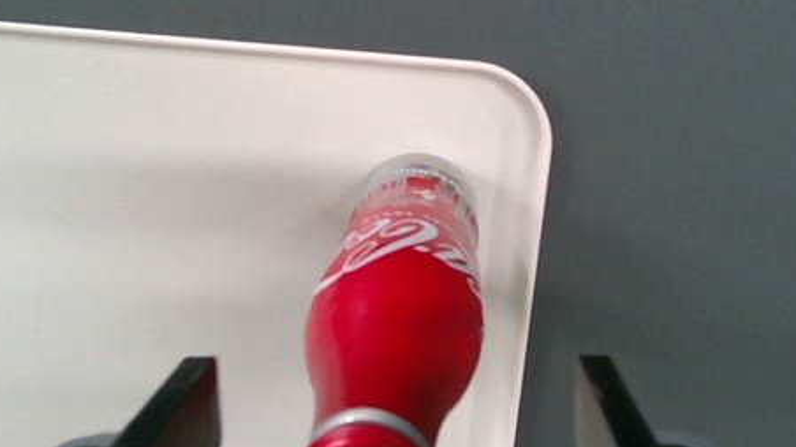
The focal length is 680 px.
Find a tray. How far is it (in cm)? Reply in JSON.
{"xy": [97, 206], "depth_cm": 29.3}
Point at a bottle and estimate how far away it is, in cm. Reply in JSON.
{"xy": [395, 321], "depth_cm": 15.6}
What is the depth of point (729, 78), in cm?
28.0
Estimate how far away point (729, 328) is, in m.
0.304
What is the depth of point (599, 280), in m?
0.300
